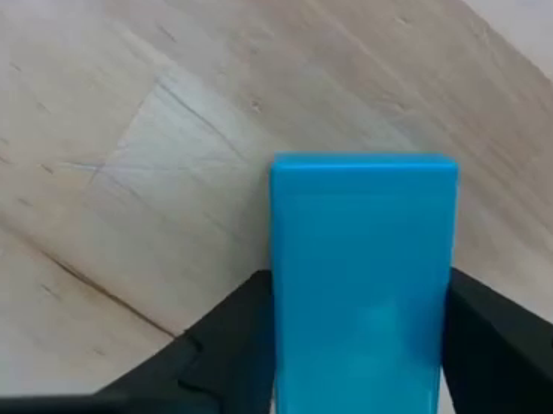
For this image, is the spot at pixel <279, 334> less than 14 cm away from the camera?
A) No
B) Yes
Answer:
B
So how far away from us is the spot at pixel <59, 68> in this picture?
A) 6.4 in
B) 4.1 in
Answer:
B
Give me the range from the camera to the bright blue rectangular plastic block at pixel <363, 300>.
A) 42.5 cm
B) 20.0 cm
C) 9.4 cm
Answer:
C
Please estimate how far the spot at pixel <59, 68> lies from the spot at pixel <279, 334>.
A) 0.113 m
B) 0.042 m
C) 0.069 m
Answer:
C
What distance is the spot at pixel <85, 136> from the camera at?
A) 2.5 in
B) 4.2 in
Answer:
B
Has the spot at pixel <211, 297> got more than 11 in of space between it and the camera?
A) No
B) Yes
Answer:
A
